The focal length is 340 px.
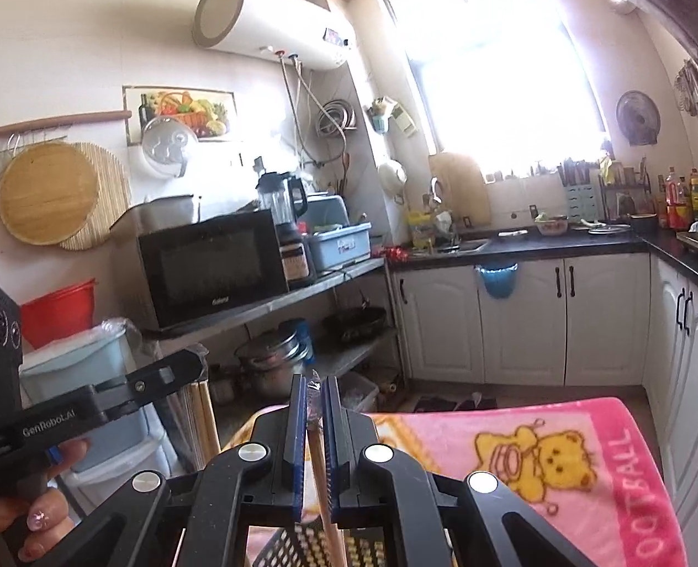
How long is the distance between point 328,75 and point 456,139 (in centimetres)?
88.5

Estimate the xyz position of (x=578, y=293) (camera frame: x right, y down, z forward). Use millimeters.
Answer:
(967, 25, 1181)

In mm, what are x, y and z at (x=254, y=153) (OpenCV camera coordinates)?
(-449, -643, 1533)

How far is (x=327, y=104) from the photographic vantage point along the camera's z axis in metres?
1.798

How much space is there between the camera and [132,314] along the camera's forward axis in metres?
0.892

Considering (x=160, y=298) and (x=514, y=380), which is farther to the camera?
(x=514, y=380)

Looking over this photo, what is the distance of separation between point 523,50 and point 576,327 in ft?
5.399

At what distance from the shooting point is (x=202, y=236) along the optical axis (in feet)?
2.770

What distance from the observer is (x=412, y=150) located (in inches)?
79.14

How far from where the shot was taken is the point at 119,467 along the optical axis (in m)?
0.627

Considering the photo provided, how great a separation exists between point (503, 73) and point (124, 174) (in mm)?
2100

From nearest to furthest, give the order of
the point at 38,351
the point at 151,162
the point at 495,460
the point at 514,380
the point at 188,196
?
the point at 495,460
the point at 38,351
the point at 188,196
the point at 151,162
the point at 514,380

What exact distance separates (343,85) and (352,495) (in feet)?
7.008

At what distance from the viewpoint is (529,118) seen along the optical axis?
163.9 centimetres

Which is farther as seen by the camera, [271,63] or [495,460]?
[271,63]

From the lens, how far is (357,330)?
1.513 metres

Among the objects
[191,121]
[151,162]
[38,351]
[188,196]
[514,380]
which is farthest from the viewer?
[514,380]

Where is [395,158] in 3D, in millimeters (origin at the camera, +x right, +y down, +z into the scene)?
(312, -806, 2075)

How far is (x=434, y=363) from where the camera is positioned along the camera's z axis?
5.503ft

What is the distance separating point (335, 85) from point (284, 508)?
2.158 metres

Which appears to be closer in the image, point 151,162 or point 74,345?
point 74,345

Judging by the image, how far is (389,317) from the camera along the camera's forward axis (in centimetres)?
170.9

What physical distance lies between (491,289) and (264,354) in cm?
95.0
